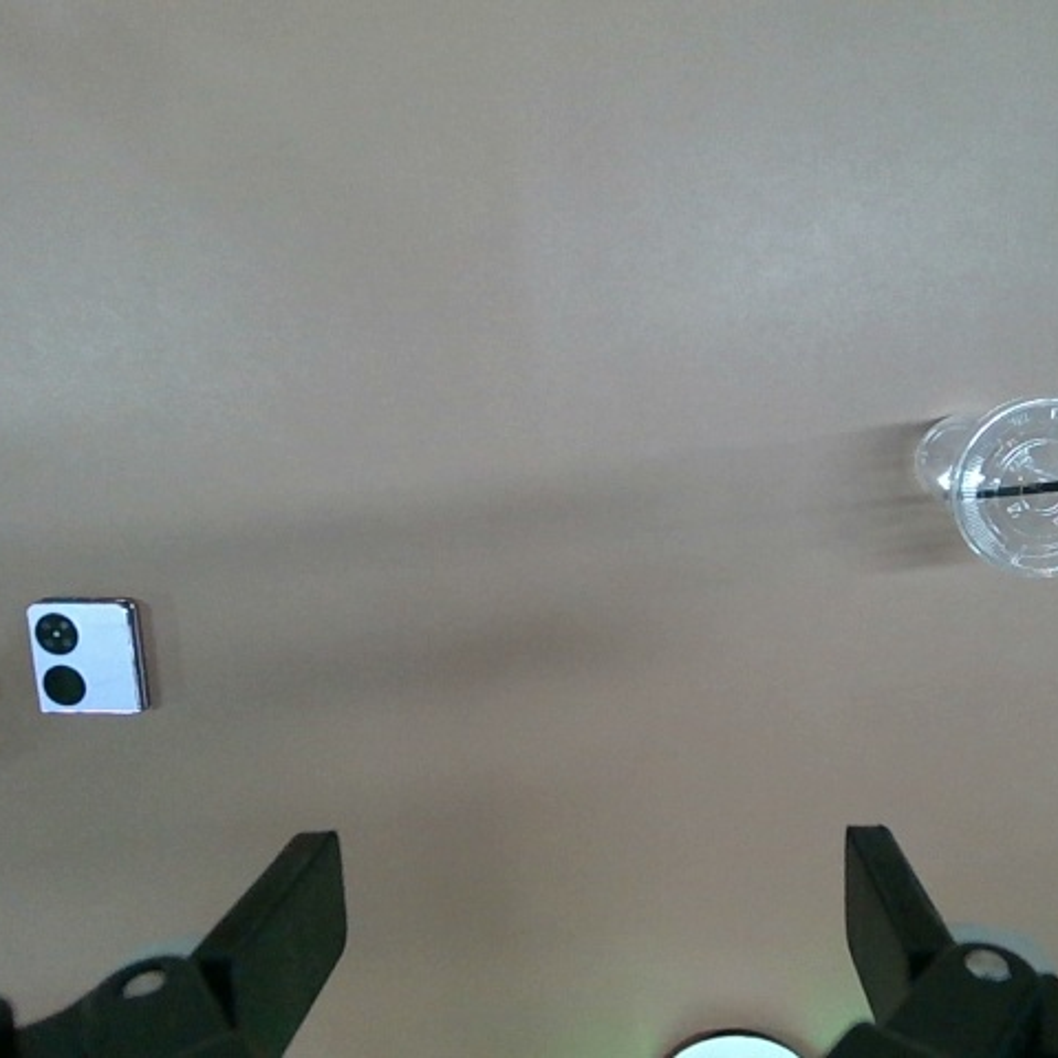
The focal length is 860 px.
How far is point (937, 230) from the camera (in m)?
0.561
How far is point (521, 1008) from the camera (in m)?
0.686
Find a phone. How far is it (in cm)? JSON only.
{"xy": [84, 640], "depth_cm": 61.4}
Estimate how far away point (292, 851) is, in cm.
14.3
